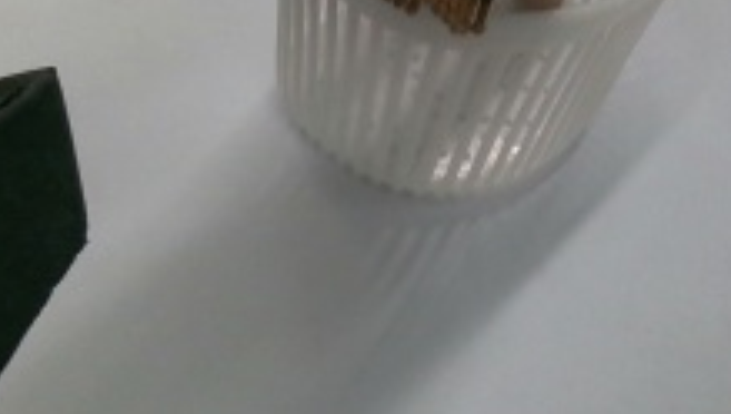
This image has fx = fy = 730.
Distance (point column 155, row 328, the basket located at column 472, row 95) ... 10.8 centimeters.
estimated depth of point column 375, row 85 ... 19.4 centimeters.
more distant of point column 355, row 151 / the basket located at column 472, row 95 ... Point column 355, row 151.
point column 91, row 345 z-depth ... 20.2 centimeters.
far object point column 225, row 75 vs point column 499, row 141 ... Point column 225, row 75.
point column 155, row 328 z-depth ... 20.6 centimeters.
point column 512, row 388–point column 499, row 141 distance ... 7.2 centimeters.
